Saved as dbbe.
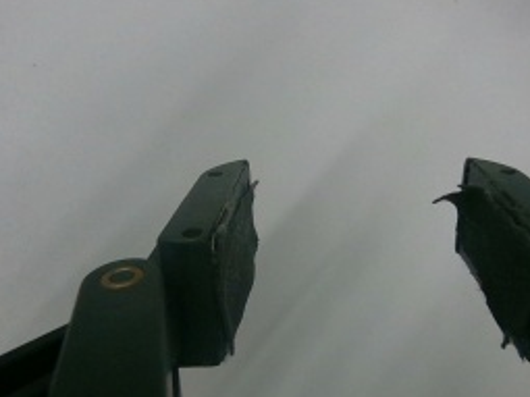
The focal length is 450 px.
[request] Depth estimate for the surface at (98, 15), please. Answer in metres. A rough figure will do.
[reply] 0.18 meters
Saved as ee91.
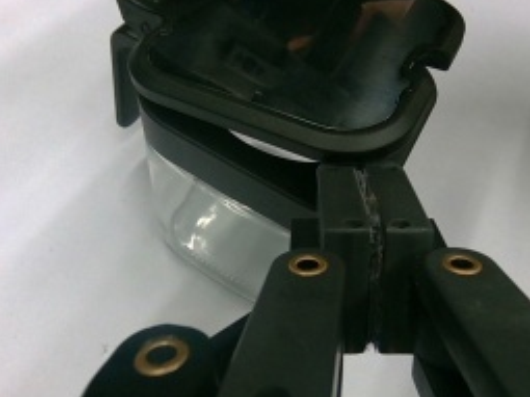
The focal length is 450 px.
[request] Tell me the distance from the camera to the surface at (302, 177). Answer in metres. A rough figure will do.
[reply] 0.10 meters
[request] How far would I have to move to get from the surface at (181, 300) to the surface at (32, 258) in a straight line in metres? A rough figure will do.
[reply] 0.06 meters
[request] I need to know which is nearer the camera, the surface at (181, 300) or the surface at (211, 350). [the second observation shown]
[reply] the surface at (211, 350)
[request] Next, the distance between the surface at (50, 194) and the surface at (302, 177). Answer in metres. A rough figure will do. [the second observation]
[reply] 0.13 meters
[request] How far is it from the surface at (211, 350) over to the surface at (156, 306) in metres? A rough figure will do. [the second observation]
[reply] 0.12 meters
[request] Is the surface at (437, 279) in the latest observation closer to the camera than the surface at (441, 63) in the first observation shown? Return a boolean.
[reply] true
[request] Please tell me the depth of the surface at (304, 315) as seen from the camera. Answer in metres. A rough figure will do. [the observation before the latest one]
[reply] 0.16 meters
